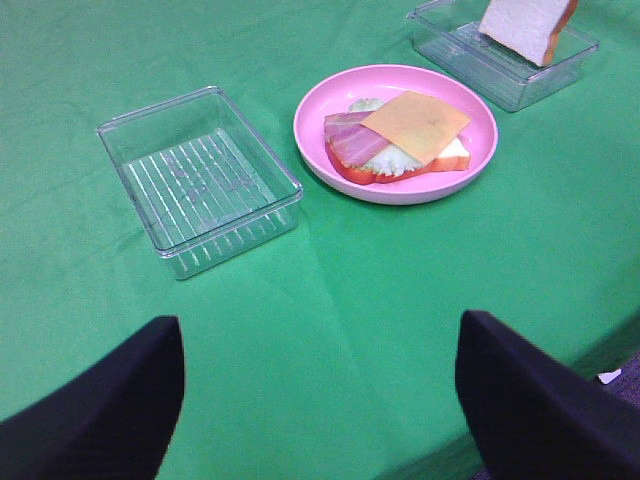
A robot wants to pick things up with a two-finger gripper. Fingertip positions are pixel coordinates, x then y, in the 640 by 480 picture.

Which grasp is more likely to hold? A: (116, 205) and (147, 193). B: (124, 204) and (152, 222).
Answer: A

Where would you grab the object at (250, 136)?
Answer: [[120, 211], [149, 198]]

